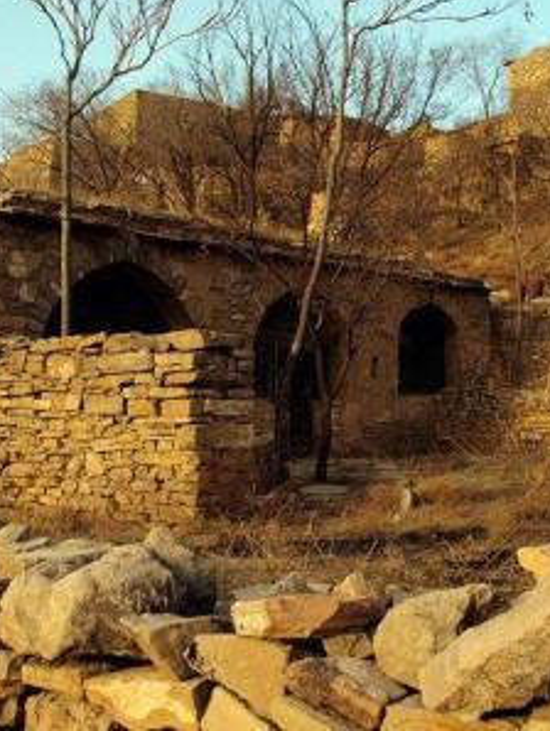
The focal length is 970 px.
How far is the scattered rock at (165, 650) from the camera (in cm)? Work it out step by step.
Opposite edges: (121, 626), (223, 630)
Real span: about 31.6 cm
Span in the image = sqrt((223 - 121)^2 + (630 - 626)^2) = 102 px
Depth = focal length * real span / span in the image = 970 * 31.6 / 102 = 300.5 cm
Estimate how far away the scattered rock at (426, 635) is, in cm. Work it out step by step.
Opposite edges: (484, 583), (395, 681)
Real span: about 36.6 cm
Span in the image = sqrt((484 - 395)^2 + (681 - 583)^2) = 132 px
Depth = focal length * real span / span in the image = 970 * 36.6 / 132 = 269.0 cm
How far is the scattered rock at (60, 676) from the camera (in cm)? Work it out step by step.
Opposite edges: (20, 666), (110, 669)
Real span: about 30.5 cm
Span in the image = sqrt((110 - 20)^2 + (669 - 666)^2) = 90 px
Depth = focal length * real span / span in the image = 970 * 30.5 / 90 = 328.7 cm
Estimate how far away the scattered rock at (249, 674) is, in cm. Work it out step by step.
Opposite edges: (194, 656), (293, 657)
Real span: about 29.3 cm
Span in the image = sqrt((293 - 194)^2 + (657 - 656)^2) = 99 px
Depth = focal length * real span / span in the image = 970 * 29.3 / 99 = 287.1 cm
